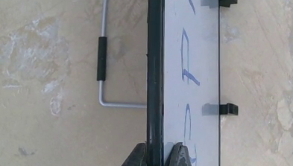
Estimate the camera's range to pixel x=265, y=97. Approx. 0.437 m.
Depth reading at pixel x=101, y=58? Approx. 0.394 m.
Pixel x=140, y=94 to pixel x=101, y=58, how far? Approx. 0.064 m.
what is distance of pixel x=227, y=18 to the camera Approx. 0.441 m.
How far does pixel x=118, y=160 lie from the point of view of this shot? Approx. 0.383 m.
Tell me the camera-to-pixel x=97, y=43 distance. Approx. 0.397 m.
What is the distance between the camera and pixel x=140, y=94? Approx. 0.400 m.
